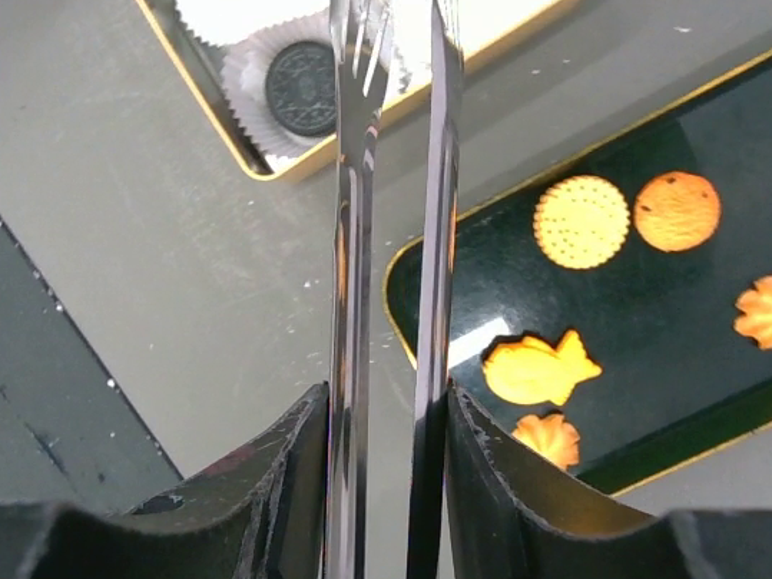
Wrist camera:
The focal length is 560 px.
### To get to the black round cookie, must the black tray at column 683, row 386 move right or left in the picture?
Left

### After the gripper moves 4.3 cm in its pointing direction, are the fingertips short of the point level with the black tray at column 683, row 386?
Yep

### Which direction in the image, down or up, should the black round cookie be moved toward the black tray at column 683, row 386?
Down

